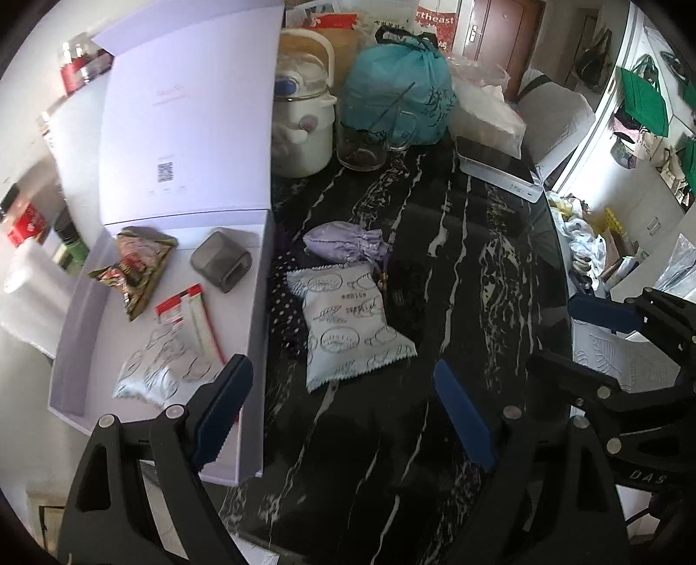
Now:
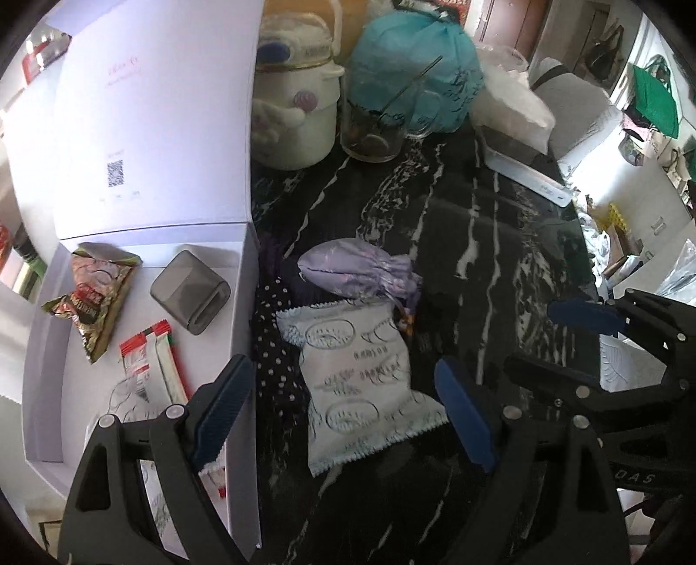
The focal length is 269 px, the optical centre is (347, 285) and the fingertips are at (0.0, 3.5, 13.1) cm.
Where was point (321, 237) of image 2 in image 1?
[321, 223]
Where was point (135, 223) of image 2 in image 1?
[178, 210]
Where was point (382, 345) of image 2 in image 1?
[362, 291]
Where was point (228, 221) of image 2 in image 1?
[254, 208]
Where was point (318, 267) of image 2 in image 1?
[317, 238]
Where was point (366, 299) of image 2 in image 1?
[352, 262]
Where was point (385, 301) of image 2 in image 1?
[366, 263]
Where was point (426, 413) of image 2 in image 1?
[398, 346]
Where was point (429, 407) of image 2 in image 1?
[400, 340]
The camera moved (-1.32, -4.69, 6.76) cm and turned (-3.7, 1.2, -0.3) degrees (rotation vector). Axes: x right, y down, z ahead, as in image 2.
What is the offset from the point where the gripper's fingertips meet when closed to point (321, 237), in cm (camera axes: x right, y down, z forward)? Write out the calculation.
Match in image 1: (321, 223)
Lens distortion: small
Corrected for the turn = (321, 223) rotated by (3.7, -1.2, 0.3) degrees = (315, 204)
Parallax in y = 204 - 237 = -33 px
Pixels from centre = 204 - 285 = -81 px
Depth = (focal length * move down - pixels from centre * move ahead) / parallax = (269 * (-4.69) - (-81) * 6.76) / (-33) = (-1261.61 - (-547.56)) / (-33) = -714.05 / (-33) = 21.6 cm
Right of the camera = (x - centre x) * depth / focal length = (321 - 347) * 21.6 / 269 = -2.1 cm
Down from the camera = (y - centre y) * depth / focal length = (237 - 285) * 21.6 / 269 = -3.9 cm
From the fingertips = (right, down, depth) - fingertips = (-2.1, -3.9, 21.6) - (0.0, 3.5, 13.1) = (-2.1, -7.4, 8.5) cm
Would closing now pinch that exact spot? no
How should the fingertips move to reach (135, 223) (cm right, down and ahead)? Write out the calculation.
Match in image 1: (178, 210)
Lens distortion: too large to triangulate
Depth: about 17.3 cm
Right of the camera: about -18.2 cm
Down from the camera: about -5.3 cm
From the fingertips = (right, down, depth) - fingertips = (-18.2, -5.3, 17.3) - (0.0, 3.5, 13.1) = (-18.2, -8.8, 4.2) cm
Would closing now pinch that exact spot? no
